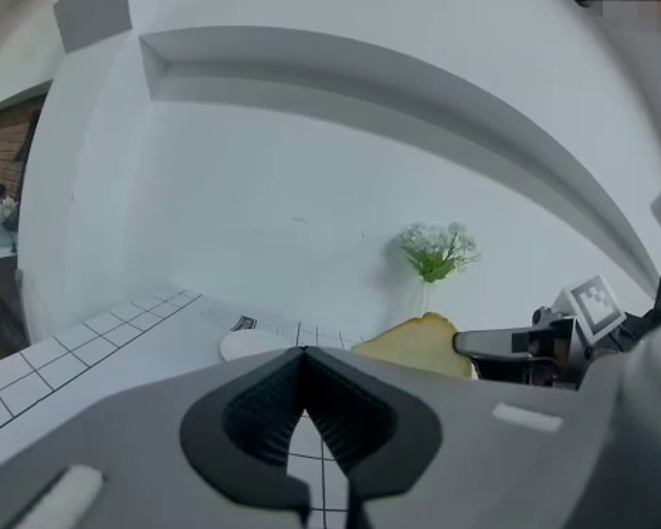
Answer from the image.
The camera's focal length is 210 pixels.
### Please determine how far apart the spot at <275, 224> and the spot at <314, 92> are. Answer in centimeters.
40.5

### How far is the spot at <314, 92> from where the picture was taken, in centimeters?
50.6

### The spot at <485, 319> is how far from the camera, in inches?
27.2

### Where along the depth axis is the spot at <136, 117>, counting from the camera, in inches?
16.4

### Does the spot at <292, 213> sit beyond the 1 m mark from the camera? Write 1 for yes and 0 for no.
0

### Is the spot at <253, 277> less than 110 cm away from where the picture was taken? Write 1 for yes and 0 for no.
1

